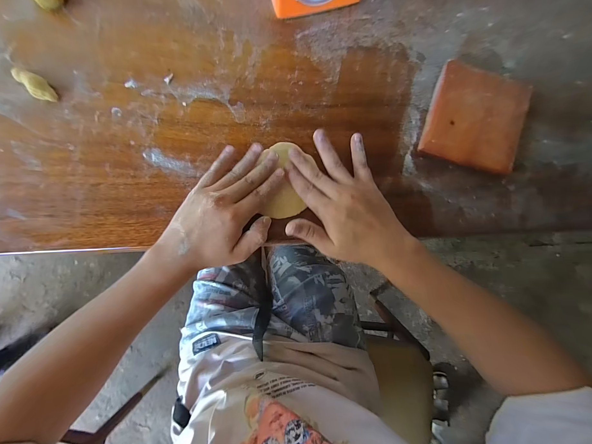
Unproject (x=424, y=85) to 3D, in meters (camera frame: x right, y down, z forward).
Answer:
(0.180, -0.190, 0.354)

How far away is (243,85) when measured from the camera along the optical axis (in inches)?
13.81

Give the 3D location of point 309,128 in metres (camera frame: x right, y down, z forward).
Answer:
(0.018, -0.128, 0.345)

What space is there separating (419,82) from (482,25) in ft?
0.432

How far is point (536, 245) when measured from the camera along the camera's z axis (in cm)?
113.1

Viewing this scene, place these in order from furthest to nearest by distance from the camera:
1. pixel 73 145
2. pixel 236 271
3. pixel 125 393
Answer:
pixel 125 393, pixel 236 271, pixel 73 145

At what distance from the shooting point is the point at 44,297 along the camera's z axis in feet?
3.450

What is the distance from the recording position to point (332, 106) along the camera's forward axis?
1.147 ft

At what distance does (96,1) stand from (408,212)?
531 mm

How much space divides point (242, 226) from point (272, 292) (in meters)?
0.277

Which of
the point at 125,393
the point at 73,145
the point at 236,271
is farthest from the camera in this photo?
the point at 125,393

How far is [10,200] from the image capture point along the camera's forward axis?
32.4cm

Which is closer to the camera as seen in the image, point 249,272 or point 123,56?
point 123,56

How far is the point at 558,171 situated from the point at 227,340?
565 mm

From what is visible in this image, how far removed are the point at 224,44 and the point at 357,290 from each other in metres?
0.962

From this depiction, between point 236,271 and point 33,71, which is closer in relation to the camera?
point 33,71

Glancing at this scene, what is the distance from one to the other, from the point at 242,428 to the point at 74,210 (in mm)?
339

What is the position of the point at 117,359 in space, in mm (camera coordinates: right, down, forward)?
(-196, 151, 278)

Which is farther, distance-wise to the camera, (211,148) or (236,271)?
(236,271)

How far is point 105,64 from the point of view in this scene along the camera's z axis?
351 millimetres

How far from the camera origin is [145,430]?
40.77 inches

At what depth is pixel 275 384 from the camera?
1.117 feet

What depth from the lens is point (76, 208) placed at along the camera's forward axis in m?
0.325
